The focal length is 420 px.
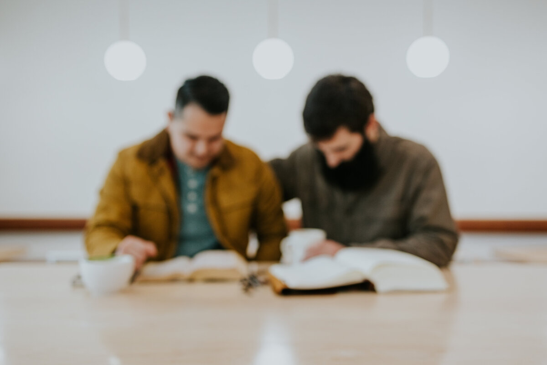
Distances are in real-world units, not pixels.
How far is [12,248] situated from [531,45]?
3.96 m

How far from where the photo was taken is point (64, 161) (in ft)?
10.5

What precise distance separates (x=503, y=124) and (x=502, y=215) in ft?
2.26

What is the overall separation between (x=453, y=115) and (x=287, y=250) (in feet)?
7.71

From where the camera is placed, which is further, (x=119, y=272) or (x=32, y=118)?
(x=32, y=118)

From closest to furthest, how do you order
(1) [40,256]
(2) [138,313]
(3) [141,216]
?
(2) [138,313] → (3) [141,216] → (1) [40,256]

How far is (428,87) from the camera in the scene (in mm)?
3213

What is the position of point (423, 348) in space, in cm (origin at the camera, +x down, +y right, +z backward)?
(30, 27, -75)

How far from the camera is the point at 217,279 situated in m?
1.21

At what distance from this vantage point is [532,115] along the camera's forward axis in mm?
3205

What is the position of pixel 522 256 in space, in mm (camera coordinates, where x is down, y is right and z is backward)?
(463, 1568, -2646)

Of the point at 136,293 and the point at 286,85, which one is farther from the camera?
the point at 286,85

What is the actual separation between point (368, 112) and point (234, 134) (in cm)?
179

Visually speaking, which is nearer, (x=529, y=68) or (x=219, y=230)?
(x=219, y=230)

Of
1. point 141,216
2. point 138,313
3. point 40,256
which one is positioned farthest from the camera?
point 40,256

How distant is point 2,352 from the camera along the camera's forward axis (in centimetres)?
73

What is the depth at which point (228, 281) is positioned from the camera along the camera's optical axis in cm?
120

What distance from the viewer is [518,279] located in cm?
124

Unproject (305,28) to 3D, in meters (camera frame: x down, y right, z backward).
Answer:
(-1.18, 0.24, -3.23)

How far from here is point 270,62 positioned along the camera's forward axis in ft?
8.56

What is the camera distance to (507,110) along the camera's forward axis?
320cm

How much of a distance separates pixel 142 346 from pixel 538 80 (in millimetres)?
3501

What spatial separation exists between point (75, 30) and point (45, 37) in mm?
234
